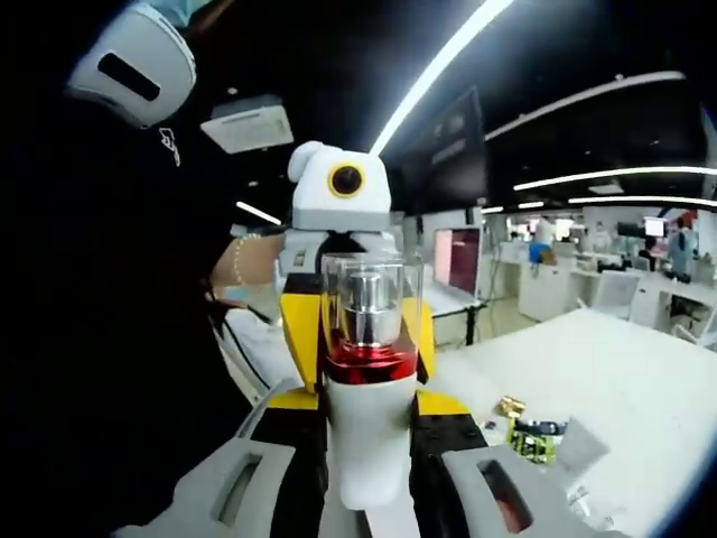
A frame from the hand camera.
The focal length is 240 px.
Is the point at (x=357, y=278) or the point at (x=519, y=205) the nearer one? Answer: the point at (x=357, y=278)
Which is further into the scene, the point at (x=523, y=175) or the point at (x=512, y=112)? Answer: the point at (x=523, y=175)
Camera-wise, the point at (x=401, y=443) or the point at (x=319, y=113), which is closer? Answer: the point at (x=401, y=443)
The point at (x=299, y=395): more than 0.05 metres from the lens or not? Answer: yep
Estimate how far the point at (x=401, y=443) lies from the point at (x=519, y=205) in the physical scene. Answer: approximately 6.1 metres
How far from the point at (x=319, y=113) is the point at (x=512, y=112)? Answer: approximately 2.5 metres
